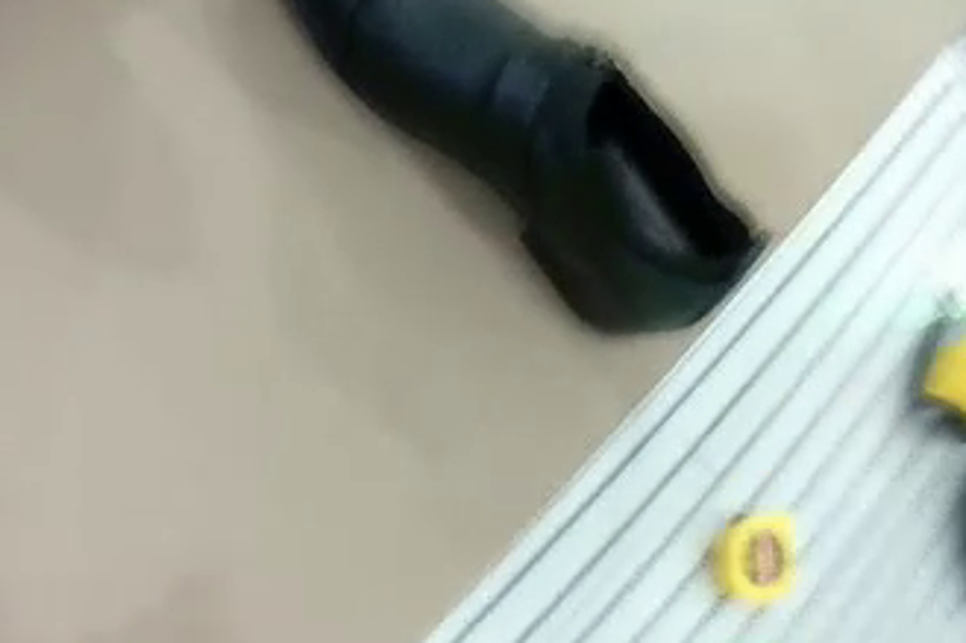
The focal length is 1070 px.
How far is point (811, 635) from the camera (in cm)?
72.8
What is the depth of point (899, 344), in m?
0.787
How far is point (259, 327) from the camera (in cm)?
44.6
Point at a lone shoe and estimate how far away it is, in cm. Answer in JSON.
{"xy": [500, 104], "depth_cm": 42.6}
